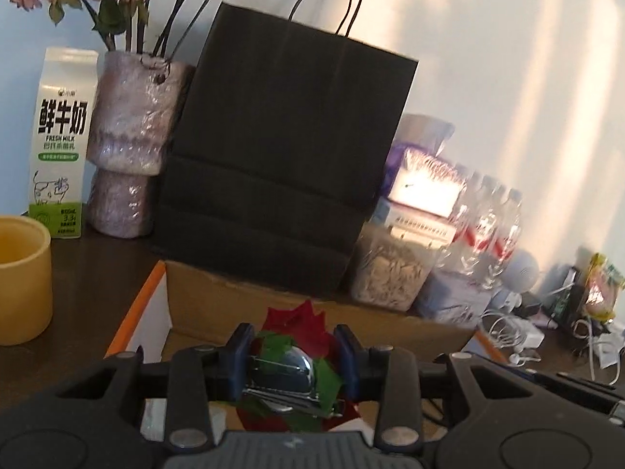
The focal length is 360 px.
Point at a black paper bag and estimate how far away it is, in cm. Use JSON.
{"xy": [283, 168], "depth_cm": 42.9}
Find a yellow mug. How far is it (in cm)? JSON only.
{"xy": [0, 282], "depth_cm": 19.6}
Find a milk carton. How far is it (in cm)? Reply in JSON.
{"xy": [60, 143], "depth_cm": 34.4}
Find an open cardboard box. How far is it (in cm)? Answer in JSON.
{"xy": [220, 299], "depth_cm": 30.8}
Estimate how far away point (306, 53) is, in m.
0.386
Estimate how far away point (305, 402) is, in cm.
12.0
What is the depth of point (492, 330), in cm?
51.4
